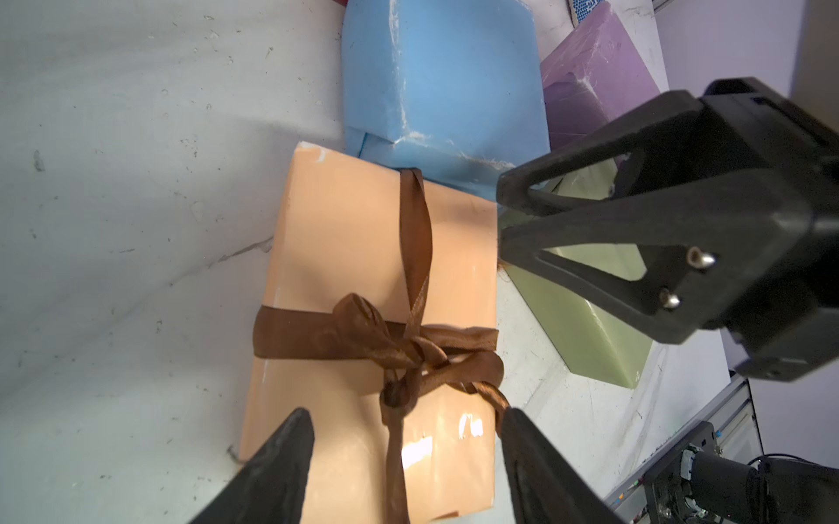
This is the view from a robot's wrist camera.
Operator: Still short of the light blue box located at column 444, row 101 after the jaws advance 9.7 centimeters straight ahead? Yes or no?
Robot: yes
Operator: Still short of the brown ribbon after the jaws advance 8 centimeters straight ahead? Yes or no?
Robot: no
Operator: To aim at the light blue box, where should the TCP go, across and up or down, in centimeters?
Robot: 1.8 centimeters to the right and 8.7 centimeters up, then it's aligned.
